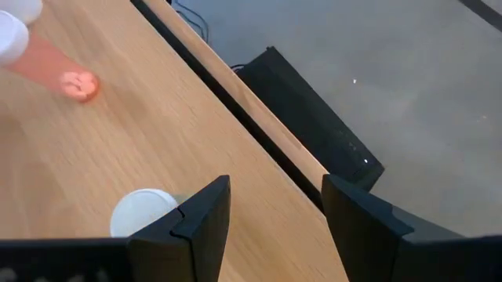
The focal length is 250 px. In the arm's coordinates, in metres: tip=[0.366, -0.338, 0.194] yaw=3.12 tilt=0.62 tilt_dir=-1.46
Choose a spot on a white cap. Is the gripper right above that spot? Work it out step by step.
White cap: at (145, 204)
Going straight down, the gripper lands at: (280, 191)
Error right in the image ≈ -0.054 m
Error up in the image ≈ -0.009 m
Image right, in the arm's axes = (cos(yaw), sin(yaw)) = (cos(3.12), sin(3.12)) = (-1.000, 0.022)
Image up, in the arm's axes = (-sin(yaw), cos(yaw)) = (-0.022, -1.000)
Move = error right × image right + error up × image up = -0.054 × (-1.000, 0.022) + (-0.009) × (-0.022, -1.000) = (0.054, 0.008) m
Goal = tip + move = (0.366, -0.338) + (0.054, 0.008) = (0.420, -0.330) m
Distance to move = √(0.054² + 0.008²) = 0.055 m
Lined up (within 0.02 m)? 0.055 ≥ 0.02, so no
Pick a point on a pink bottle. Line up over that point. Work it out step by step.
Pink bottle: at (32, 58)
Going straight down, the gripper lands at: (280, 191)
Error right in the image ≈ -0.131 m
Error up in the image ≈ 0.066 m
Image right, in the arm's axes = (cos(yaw), sin(yaw)) = (cos(3.12), sin(3.12)) = (-1.000, 0.022)
Image up, in the arm's axes = (-sin(yaw), cos(yaw)) = (-0.022, -1.000)
Move = error right × image right + error up × image up = -0.131 × (-1.000, 0.022) + 0.066 × (-0.022, -1.000) = (0.130, -0.069) m
Goal = tip + move = (0.366, -0.338) + (0.130, -0.069) = (0.496, -0.407) m
Distance to move = √(0.130² + (-0.069)²) = 0.147 m
Already lined up (within 0.02 m)? 0.147 ≥ 0.02, so no
